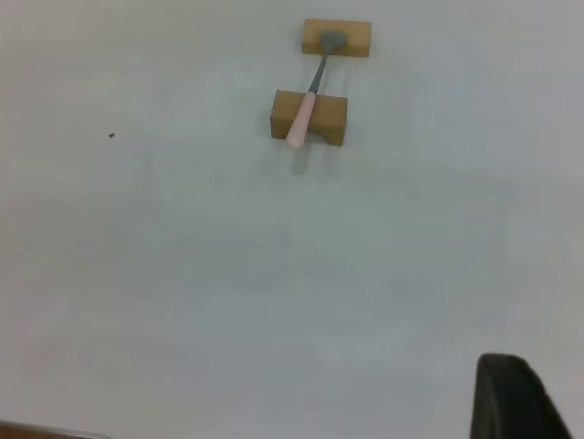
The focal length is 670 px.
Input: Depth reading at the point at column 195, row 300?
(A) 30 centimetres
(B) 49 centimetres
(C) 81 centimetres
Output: B
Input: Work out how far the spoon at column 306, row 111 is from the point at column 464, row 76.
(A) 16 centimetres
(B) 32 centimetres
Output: A
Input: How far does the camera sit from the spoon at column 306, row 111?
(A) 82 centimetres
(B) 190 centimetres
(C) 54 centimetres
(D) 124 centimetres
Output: C
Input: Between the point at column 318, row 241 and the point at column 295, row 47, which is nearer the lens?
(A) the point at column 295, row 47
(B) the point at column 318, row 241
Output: B
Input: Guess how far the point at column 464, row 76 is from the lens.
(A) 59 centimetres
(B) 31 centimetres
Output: A
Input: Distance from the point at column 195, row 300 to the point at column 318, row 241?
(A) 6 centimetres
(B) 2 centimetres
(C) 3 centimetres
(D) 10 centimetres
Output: D
